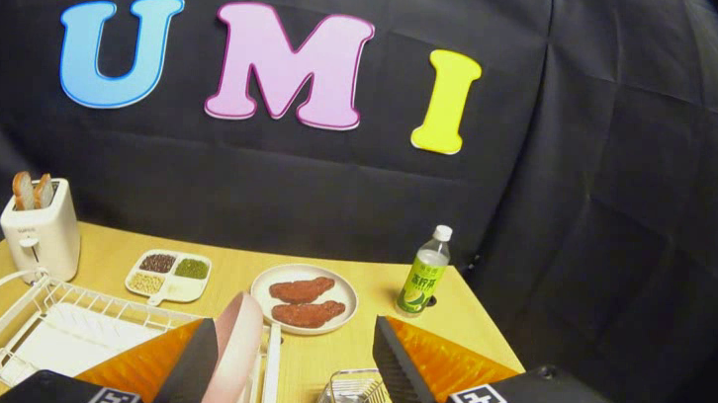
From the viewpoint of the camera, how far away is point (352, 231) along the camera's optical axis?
0.829m

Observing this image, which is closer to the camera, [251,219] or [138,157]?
[138,157]

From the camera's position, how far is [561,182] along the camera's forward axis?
814 mm

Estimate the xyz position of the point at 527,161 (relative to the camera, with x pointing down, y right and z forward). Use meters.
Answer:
(-0.136, 0.535, 0.913)

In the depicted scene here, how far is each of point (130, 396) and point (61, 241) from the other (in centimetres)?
55.0

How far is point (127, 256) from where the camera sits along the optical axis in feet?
1.748

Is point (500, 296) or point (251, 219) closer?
point (251, 219)

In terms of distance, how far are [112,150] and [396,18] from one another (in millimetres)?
744

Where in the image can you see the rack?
(2,317)

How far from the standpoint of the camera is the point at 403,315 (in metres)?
0.578

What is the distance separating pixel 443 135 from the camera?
0.800 meters

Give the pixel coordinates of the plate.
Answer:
[232,362]

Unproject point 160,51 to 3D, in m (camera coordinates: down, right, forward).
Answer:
(-0.362, -0.397, 0.511)

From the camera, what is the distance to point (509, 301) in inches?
36.30

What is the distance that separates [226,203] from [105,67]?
46.8 centimetres

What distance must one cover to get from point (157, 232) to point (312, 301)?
0.438 m

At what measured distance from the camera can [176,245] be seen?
2.048 ft

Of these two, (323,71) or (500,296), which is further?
(500,296)

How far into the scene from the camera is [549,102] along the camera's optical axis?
0.830 meters
